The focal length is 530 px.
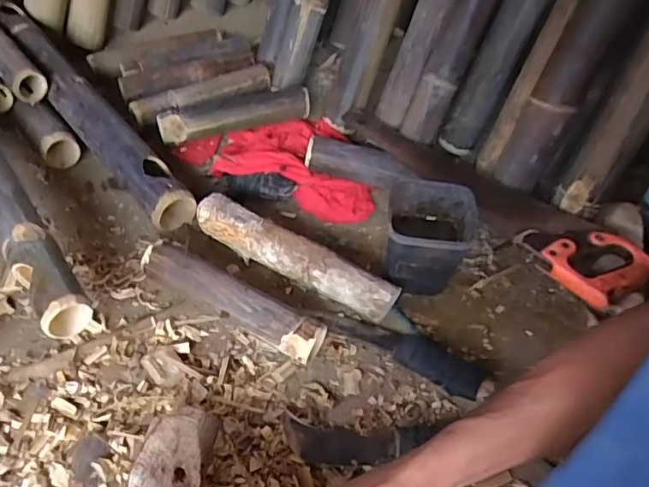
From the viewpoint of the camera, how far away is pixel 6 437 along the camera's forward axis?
54.6 cm

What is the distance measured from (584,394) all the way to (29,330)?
0.64 metres

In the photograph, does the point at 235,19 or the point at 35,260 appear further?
the point at 235,19

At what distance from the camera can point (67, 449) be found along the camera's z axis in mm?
537

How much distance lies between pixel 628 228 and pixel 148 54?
2.879 ft

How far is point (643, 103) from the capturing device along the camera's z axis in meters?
0.74

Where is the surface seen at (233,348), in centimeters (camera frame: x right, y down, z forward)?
(-12.0, 13.8, 66.4)

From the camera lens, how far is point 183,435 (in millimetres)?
510

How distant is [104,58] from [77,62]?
2.35 inches

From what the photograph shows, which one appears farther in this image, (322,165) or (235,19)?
(235,19)

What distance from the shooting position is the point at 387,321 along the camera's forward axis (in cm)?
71.5

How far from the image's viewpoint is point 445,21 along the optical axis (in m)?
0.83

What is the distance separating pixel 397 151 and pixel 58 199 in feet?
1.82

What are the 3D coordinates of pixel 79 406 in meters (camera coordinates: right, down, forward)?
(-0.288, 0.191, 0.580)

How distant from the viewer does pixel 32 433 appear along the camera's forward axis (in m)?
0.55

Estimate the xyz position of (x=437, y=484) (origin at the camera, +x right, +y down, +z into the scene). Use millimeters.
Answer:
(90, 193, 406)

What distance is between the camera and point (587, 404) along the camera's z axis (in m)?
0.40

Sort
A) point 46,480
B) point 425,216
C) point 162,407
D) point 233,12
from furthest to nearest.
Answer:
point 233,12 → point 425,216 → point 162,407 → point 46,480

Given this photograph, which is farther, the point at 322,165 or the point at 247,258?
the point at 322,165

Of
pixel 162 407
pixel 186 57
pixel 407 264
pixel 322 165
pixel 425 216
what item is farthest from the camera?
pixel 186 57

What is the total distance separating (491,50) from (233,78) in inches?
17.24

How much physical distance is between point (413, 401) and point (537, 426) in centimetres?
23.9

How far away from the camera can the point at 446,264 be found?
2.280 feet
